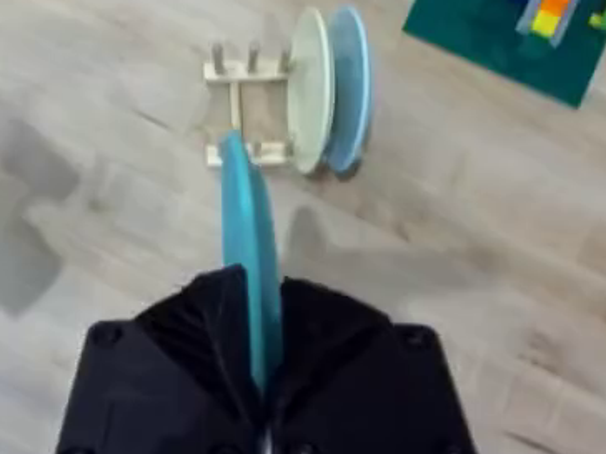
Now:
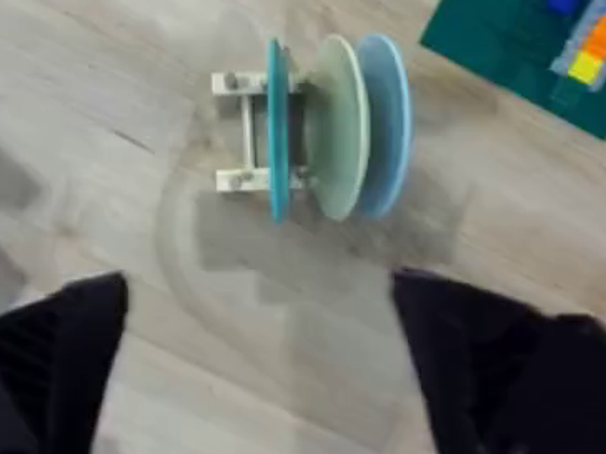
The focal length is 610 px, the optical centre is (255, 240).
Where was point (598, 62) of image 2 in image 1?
[554, 19]
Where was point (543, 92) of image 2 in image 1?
[514, 67]
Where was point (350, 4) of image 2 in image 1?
[341, 1]
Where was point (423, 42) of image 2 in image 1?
[405, 29]
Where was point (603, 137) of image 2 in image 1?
[575, 105]
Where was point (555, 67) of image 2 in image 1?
[519, 34]
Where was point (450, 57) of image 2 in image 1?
[429, 40]
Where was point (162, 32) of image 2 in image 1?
[181, 30]
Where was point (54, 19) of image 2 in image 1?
[89, 22]
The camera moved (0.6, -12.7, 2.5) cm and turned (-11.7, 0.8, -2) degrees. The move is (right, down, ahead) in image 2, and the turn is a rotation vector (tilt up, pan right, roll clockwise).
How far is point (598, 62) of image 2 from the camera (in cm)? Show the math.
Same point in image 1: (554, 19)
Lens distortion: small
Corrected for the turn = (554, 19) rotated by (11.7, -0.8, 2) degrees = (584, -121)
Shift in y = -121 - 62 = -183 px
Pixels from centre = -121 - 240 = -361 px
Depth = (focal length * move down - pixels from centre * move ahead) / shift = (610 * (-12.7) - (-361) * 2.5) / (-183) = (-7747 - (-902.5)) / (-183) = -6844.5 / (-183) = 37.4 cm
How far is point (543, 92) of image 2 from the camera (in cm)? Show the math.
Same point in image 1: (514, 67)
Lens distortion: small
Corrected for the turn = (514, 67) rotated by (11.7, -0.8, 2) degrees = (534, -66)
Shift in y = -66 - 92 = -158 px
Pixels from centre = -66 - 240 = -306 px
Depth = (focal length * move down - pixels from centre * move ahead) / shift = (610 * (-12.7) - (-306) * 2.5) / (-158) = (-7747 - (-765)) / (-158) = -6982 / (-158) = 44.2 cm
